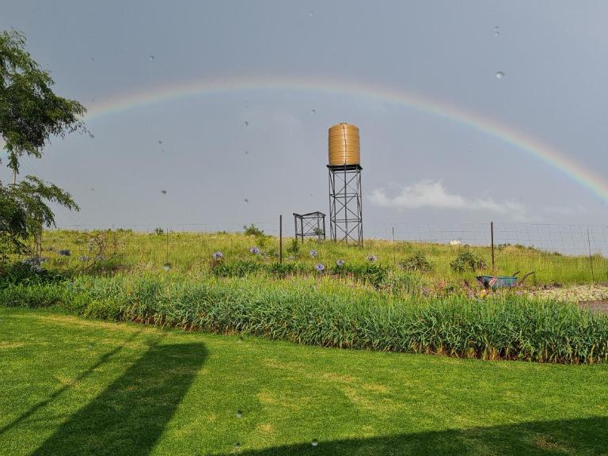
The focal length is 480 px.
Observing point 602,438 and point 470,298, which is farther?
point 470,298

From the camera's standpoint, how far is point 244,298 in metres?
7.98

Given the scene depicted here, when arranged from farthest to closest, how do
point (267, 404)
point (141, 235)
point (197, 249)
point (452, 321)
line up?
point (141, 235), point (197, 249), point (452, 321), point (267, 404)

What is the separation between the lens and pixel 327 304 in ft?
24.2

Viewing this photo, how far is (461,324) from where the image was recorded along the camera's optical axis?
6.31 m

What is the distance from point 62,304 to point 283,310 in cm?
587

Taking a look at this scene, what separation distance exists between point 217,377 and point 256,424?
1418 mm

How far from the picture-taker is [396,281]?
10.2 meters

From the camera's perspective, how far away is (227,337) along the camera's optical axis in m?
7.43

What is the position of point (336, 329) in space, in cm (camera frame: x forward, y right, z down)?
(682, 46, 144)

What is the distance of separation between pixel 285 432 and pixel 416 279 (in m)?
7.44

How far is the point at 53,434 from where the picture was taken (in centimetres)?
376

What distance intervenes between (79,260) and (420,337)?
49.0 ft

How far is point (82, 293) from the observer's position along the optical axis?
409 inches

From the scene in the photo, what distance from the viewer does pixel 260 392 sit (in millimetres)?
4597

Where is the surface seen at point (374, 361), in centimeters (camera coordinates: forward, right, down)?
(570, 84, 158)

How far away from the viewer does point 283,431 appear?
3.67 meters

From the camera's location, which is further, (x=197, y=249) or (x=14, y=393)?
(x=197, y=249)

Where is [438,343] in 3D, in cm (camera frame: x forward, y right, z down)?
(626, 177, 152)

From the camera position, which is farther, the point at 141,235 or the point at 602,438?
the point at 141,235

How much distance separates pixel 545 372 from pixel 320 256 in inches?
521

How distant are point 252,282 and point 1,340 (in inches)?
161

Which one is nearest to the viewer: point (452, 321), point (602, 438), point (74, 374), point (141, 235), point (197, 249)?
point (602, 438)
